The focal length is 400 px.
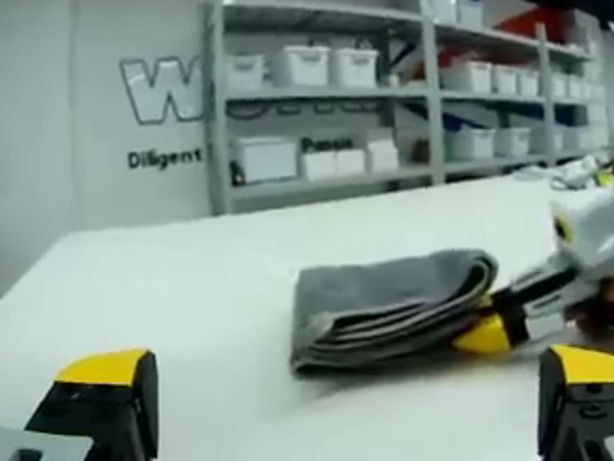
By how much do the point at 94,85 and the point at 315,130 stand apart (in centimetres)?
168.1

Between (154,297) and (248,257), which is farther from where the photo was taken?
(248,257)

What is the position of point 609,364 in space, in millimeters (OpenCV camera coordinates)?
(85, 43, 86)

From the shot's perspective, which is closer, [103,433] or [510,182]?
[103,433]

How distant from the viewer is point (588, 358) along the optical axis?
0.093 metres

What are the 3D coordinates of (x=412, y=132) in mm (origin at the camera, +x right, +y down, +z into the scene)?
(905, -835, 3259)

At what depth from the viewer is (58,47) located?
2172 mm

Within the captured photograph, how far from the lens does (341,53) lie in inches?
89.24

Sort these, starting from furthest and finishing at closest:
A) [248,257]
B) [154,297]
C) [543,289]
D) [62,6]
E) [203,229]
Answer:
[62,6], [203,229], [248,257], [154,297], [543,289]

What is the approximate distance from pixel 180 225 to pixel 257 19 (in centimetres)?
195.8

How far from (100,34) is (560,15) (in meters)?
5.563

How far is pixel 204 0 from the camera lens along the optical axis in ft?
8.416

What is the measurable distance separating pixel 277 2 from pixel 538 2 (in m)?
4.059

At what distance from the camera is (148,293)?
0.583 metres

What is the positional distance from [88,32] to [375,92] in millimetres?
2068

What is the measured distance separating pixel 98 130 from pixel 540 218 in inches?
103.13

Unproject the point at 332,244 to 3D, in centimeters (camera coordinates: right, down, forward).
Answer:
(5.0, 2.8, 79.3)

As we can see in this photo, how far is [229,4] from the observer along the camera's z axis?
2.108 meters

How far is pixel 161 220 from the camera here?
8.796ft

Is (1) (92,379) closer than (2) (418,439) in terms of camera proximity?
Yes

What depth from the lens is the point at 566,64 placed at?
3.907m

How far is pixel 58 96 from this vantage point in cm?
223.8

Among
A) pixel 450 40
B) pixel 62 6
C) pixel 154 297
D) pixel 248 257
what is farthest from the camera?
pixel 450 40
